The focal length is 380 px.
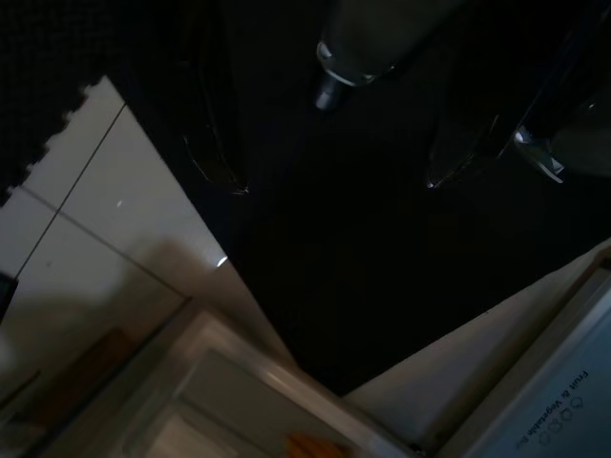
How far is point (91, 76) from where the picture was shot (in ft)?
2.048

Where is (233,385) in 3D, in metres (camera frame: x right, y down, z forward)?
(-0.070, 0.148, 0.374)

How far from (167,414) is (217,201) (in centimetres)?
39.0

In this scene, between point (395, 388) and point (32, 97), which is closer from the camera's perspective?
point (32, 97)

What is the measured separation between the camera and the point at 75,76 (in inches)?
23.96

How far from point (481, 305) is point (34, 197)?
83.5 cm

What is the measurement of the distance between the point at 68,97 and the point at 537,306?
2.970 ft

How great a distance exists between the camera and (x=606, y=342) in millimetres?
596

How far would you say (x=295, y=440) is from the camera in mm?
365

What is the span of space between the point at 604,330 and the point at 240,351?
597mm

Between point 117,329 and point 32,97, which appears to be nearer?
point 32,97

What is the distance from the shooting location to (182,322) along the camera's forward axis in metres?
0.554

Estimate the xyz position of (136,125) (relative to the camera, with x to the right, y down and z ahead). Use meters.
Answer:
(-0.288, -0.191, 0.649)

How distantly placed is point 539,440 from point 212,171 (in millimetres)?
711

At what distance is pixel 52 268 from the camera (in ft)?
2.264

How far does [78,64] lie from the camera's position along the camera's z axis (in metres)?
0.598

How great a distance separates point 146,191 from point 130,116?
0.423 ft

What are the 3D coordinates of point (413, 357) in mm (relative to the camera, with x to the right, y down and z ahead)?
(208, 231, 715)

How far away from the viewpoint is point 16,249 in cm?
68.4

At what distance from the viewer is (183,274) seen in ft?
2.269
